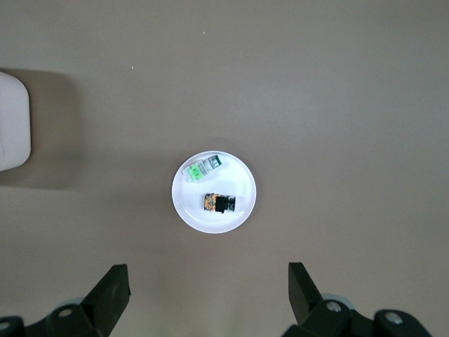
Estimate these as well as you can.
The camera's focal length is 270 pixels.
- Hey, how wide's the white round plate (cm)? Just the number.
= 18.4
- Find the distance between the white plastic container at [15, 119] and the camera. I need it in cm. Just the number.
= 53.3
